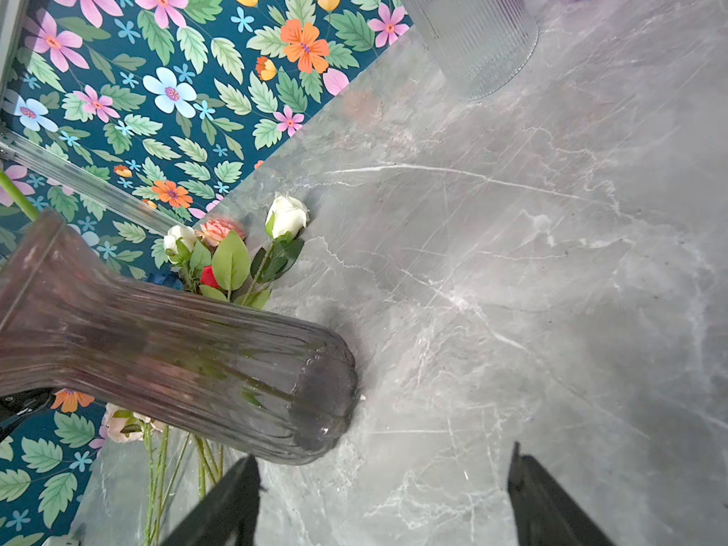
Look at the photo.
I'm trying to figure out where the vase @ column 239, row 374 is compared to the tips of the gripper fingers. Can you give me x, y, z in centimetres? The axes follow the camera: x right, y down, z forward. (-9.1, 1.3, 13.7)
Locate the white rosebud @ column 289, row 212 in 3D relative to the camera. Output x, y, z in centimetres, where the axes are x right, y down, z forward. (-11.3, -6.6, 43.7)
